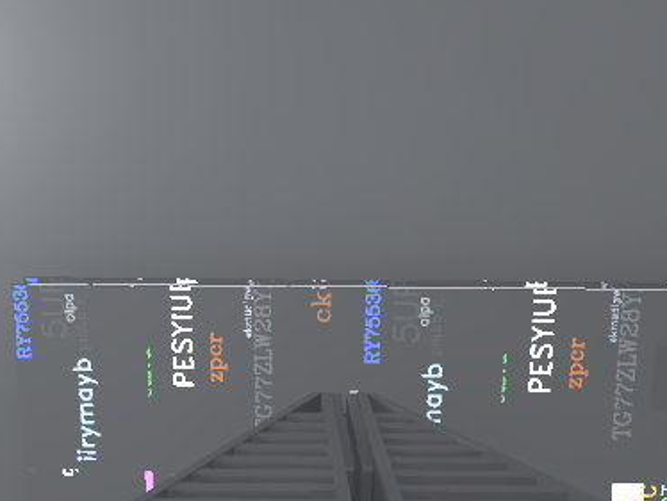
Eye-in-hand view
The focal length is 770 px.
Q: Tell me the distance from the viewpoint to the spot at pixel (154, 455).
A: About 8.2 inches
Q: Checking: how far is the spot at pixel (484, 79) from my camera right now?
A: About 7.9 inches
Q: From where this photo was taken, how far away is the spot at pixel (214, 254)?
A: About 8.2 inches
